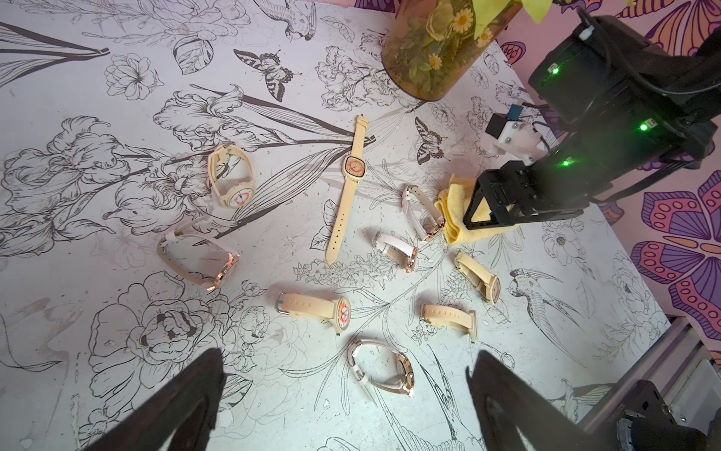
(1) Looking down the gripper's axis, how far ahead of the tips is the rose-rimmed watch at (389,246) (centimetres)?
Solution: Around 20.5 centimeters.
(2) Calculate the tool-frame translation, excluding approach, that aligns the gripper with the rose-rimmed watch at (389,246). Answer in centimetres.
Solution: 5.0 centimeters right and 8.0 centimeters down.
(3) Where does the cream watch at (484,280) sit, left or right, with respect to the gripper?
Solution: Right.
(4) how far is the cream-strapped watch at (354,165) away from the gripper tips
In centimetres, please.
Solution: Around 27.9 centimeters.
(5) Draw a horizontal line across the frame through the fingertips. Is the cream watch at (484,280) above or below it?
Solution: Above.
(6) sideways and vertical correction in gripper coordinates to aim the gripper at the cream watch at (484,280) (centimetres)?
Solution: 17.7 centimeters right and 12.5 centimeters down.
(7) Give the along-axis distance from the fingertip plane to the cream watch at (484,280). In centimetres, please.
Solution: Around 19.7 centimeters.
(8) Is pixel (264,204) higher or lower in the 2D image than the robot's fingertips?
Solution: Higher.
